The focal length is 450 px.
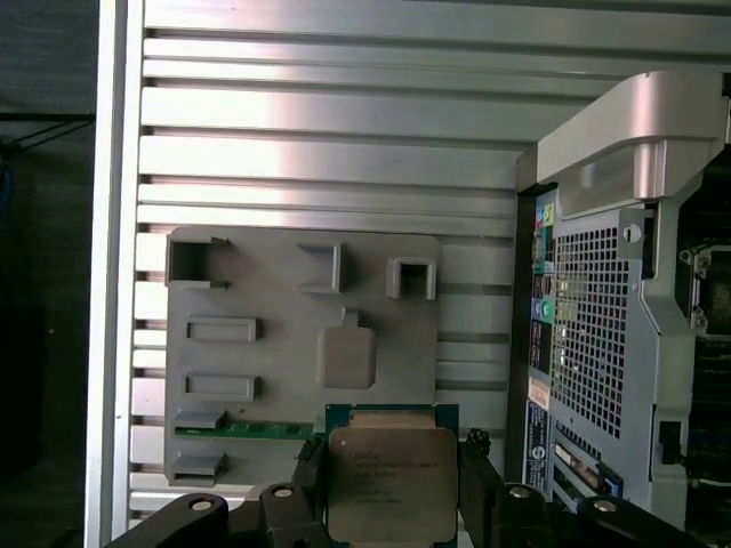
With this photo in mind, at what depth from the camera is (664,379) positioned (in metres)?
0.201

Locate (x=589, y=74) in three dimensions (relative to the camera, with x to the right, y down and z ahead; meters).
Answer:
(0.184, -0.167, 0.364)

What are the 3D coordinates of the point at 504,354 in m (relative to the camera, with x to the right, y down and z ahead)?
(0.115, 0.061, 0.372)

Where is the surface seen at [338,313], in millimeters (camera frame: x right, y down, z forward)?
(-20, 27, 363)

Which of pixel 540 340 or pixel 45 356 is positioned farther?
pixel 45 356

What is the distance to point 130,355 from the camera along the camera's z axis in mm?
370

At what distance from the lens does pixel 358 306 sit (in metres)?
0.364

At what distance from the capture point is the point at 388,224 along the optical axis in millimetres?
368

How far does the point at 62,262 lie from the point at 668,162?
1364mm

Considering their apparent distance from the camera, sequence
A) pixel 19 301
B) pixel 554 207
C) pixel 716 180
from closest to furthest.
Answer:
pixel 554 207
pixel 716 180
pixel 19 301

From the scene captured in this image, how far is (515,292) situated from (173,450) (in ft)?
0.990

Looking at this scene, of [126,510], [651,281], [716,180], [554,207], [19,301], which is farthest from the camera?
[19,301]

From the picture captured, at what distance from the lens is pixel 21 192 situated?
3.907 feet

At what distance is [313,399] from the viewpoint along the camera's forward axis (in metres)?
0.365

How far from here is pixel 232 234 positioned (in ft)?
1.194

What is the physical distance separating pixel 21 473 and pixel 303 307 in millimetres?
1234

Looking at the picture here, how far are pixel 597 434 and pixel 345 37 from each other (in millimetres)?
338

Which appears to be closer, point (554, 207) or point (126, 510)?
point (554, 207)

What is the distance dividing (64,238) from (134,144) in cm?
102.5

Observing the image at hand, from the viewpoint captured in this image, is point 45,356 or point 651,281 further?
point 45,356

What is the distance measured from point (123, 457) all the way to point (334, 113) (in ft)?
1.087

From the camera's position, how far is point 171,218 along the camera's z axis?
36.9cm

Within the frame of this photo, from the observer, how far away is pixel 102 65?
364 mm
